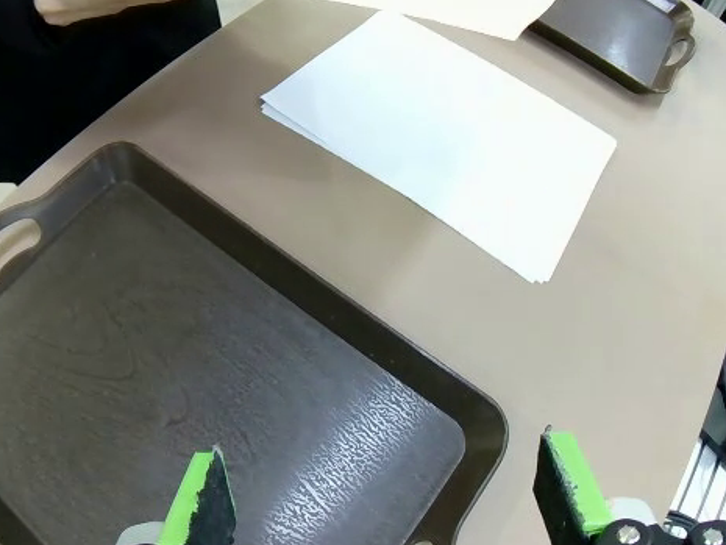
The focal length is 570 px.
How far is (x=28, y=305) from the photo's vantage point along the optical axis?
1.238 ft

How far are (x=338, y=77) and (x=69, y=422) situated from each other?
39.2 centimetres

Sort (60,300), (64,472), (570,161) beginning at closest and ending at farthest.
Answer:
(64,472) < (60,300) < (570,161)

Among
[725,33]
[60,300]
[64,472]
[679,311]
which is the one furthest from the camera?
[725,33]

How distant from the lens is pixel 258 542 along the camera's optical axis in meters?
0.33

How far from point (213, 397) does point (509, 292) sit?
0.24m

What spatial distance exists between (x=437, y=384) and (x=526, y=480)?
96 mm

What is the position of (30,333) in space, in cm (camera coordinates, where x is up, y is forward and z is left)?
(-4.5, 36.8, 24.7)

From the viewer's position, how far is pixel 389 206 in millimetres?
466

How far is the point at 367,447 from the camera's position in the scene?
14.39 inches

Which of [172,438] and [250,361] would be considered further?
[250,361]

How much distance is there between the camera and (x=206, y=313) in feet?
1.30

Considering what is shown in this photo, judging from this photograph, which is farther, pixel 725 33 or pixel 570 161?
pixel 725 33

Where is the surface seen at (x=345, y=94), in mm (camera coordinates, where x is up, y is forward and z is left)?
(170, 522, 16)

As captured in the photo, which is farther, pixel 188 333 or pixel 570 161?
pixel 570 161

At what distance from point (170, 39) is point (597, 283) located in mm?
531

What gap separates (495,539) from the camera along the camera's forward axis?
1.146 feet

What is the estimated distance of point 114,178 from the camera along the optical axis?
0.43 m

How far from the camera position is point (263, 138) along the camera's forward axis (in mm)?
484

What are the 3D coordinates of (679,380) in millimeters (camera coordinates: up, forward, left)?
(-91, 425, -271)

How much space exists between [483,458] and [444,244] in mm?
176

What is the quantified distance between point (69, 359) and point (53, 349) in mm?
16

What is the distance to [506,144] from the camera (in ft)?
1.70
